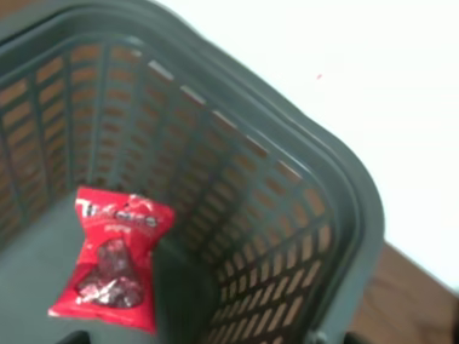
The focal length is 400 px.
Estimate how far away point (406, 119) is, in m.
0.512
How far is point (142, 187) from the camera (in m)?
0.476
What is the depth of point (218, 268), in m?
0.479
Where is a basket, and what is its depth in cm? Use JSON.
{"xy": [82, 96], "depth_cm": 36.6}
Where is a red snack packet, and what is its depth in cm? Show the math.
Pixel: (126, 221)
Edges: (101, 320), (123, 194)
Span in the image = sqrt((123 - 101)^2 + (320 - 194)^2) = 128 px
Actual span: about 14.8 cm
Depth = focal length * actual span / span in the image = 400 * 14.8 / 128 = 46.2 cm
